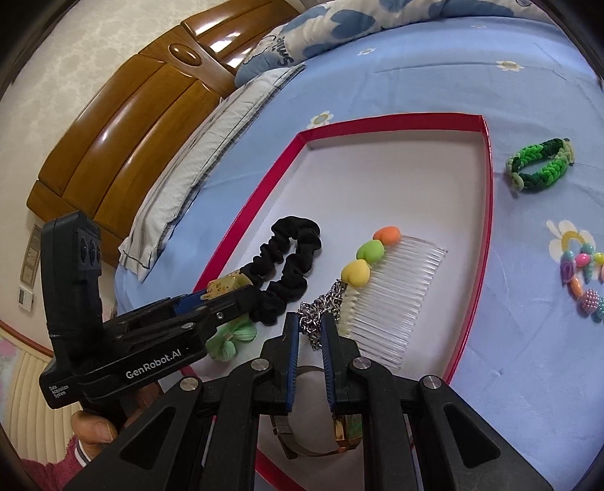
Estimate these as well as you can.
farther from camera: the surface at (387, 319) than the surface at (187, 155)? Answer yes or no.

No.

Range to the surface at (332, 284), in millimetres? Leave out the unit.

159

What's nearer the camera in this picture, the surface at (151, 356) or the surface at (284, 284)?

surface at (151, 356)

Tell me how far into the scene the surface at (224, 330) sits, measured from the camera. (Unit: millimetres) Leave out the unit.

165

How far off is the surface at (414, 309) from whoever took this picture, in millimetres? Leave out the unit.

120

